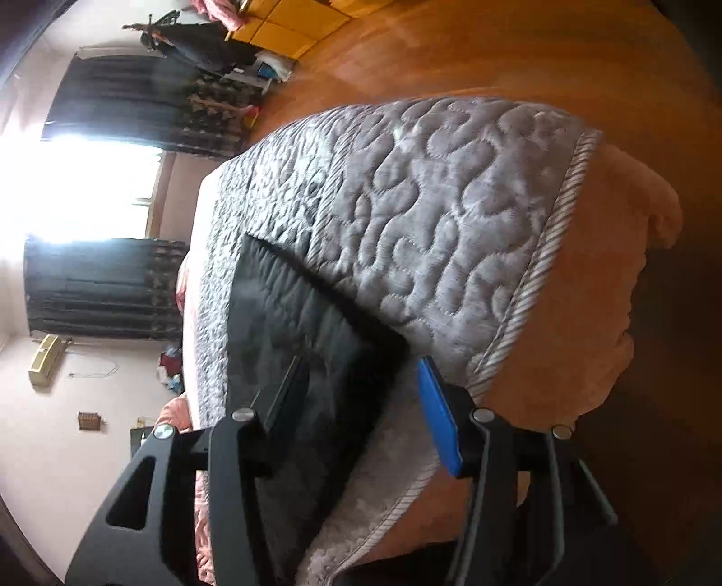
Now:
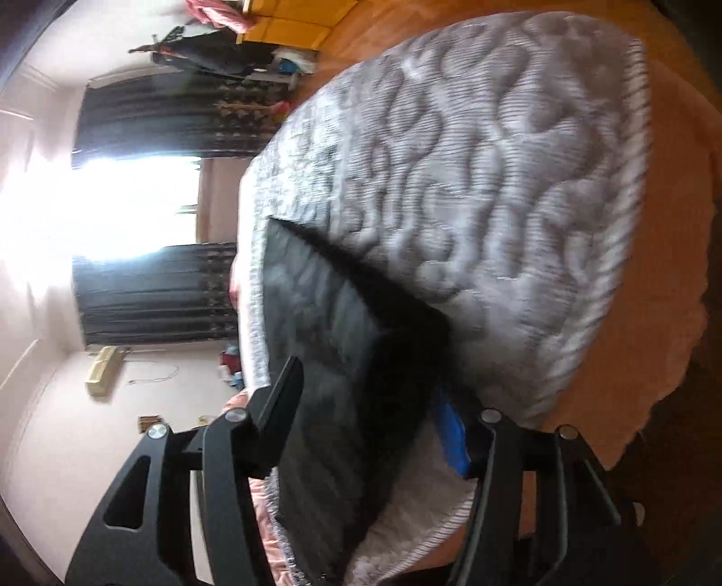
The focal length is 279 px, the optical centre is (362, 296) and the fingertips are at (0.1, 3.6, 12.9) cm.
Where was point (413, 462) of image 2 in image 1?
[366, 458]
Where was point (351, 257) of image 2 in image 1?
[327, 283]
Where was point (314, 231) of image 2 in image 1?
[290, 254]
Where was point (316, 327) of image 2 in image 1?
[299, 339]
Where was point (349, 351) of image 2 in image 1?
[334, 363]
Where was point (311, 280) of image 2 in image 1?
[294, 300]
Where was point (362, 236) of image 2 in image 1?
[336, 266]
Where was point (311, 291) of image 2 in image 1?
[295, 309]
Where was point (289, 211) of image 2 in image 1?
[263, 228]
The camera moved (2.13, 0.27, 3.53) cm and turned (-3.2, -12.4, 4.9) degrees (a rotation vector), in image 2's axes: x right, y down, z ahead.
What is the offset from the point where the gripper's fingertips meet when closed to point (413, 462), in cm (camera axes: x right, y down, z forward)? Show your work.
Match in image 1: (366, 458)
Lens distortion: too large to triangulate
Estimated depth ≈ 13.6 cm
Right of the camera ≈ 2.9 cm
Down from the camera ≈ 9.4 cm
From the fingertips = (right, down, depth) - fingertips = (2.9, 9.4, 13.6) - (0.1, 3.6, 12.9) = (2.8, 5.8, 0.7) cm
Is that point where the fingertips would close? no
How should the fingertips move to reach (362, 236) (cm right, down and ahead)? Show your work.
Match in image 1: (336, 266)
Lens distortion: small
Corrected for the turn = (336, 266) rotated by (3.2, 12.4, -4.9) degrees = (393, 250)
Disparity in x = 393 - 362 = 31 px
Pixels from centre = 393 - 362 = 31 px
Depth = (focal length × move right - pixels from centre × move ahead) / disparity = (279 × 2.13 - 31 × 3.53) / 31 = (594.27 - 109.43) / 31 = 484.84 / 31 = 15.6 cm
Right of the camera = (x - centre x) × depth / focal length = (362 - 362) × 15.6 / 279 = 0.0 cm
Down from the camera = (y - centre y) × depth / focal length = (236 - 296) × 15.6 / 279 = -3.4 cm
From the fingertips = (right, down, depth) - fingertips = (0.0, -3.4, 15.6) - (0.1, 3.6, 12.9) = (-0.1, -7.0, 2.7) cm
Is that point where the fingertips would close? no
